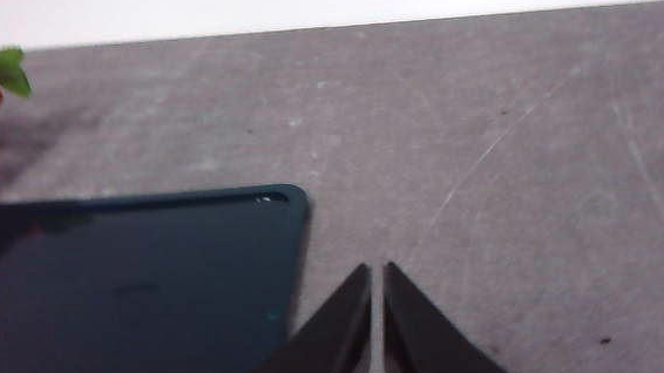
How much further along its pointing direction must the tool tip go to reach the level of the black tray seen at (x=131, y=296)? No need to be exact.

The black tray seen at (x=131, y=296): 146 millimetres.

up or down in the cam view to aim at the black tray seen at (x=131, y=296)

Down in the wrist-cam view.

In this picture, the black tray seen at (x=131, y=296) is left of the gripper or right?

Left, that's it.

